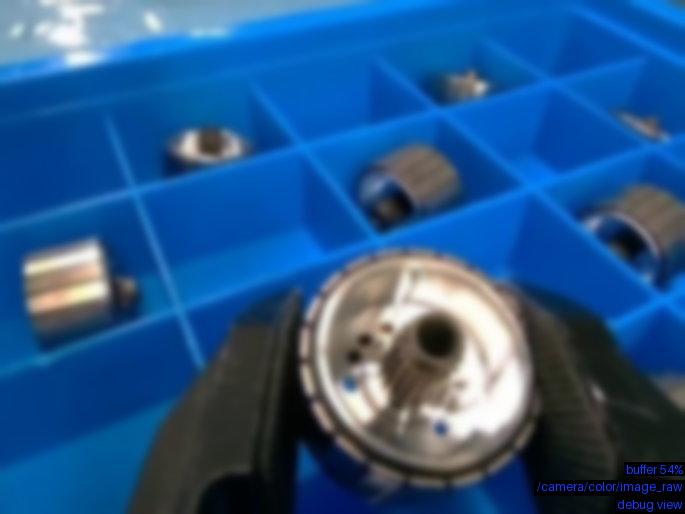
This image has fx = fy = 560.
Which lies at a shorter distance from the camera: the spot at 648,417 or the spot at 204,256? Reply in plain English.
The spot at 648,417 and the spot at 204,256 differ in depth, and the closer of them is the spot at 648,417.
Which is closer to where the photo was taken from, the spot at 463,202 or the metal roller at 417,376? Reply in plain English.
Of the two, the spot at 463,202 and the metal roller at 417,376, the one nearest the camera is the metal roller at 417,376.
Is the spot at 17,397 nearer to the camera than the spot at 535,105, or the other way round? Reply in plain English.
Depth-wise, of the spot at 535,105 and the spot at 17,397, the nearer is the spot at 17,397.
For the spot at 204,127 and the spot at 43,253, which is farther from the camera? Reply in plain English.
In this photo, of the spot at 204,127 and the spot at 43,253, the more distant one is the spot at 204,127.
